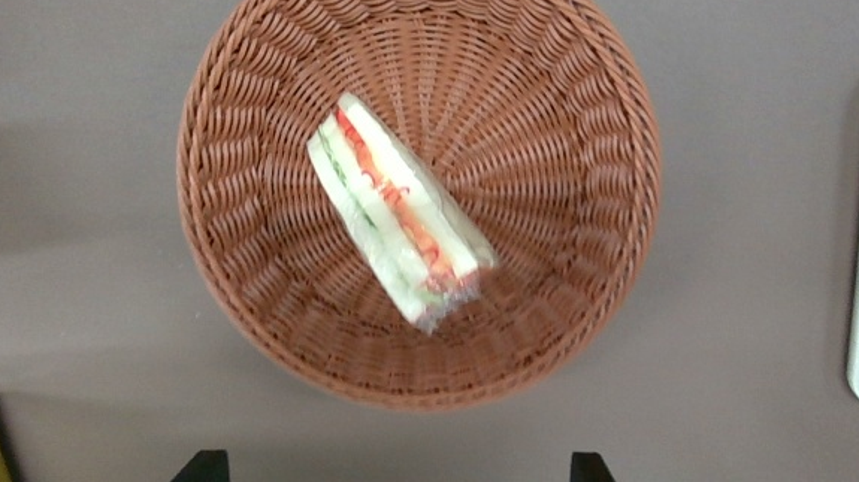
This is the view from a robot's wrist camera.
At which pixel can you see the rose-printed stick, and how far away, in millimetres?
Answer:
not in view
Point to the round reddish-brown wicker basket, then give the depth in millimetres.
Answer:
(593, 88), 349 millimetres
